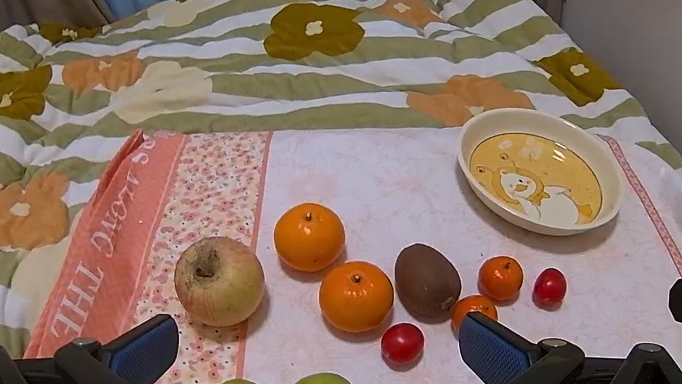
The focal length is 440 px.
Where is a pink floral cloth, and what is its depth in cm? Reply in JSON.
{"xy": [385, 187], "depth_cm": 45.9}
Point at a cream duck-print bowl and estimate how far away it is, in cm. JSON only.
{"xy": [614, 187], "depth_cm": 40.4}
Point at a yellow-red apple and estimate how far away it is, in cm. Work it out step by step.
Location: (219, 282)
Endpoints: (194, 242), (245, 321)
Span in the image = √((245 − 194)² + (321 − 242)²) = 94 px
Actual span ≈ 7.4 cm
Distance from the camera = focal length × actual span / span in the image = 440 × 7.4 / 94 = 34.6 cm
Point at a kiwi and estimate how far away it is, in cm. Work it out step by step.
Location: (427, 279)
Endpoints: (394, 267), (458, 299)
Span in the image = √((458 − 394)² + (299 − 267)²) = 72 px
Actual span ≈ 5.9 cm
Distance from the camera = focal length × actual span / span in the image = 440 × 5.9 / 72 = 36.1 cm
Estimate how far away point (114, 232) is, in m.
0.406
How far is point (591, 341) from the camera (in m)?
0.316
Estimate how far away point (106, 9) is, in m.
1.384
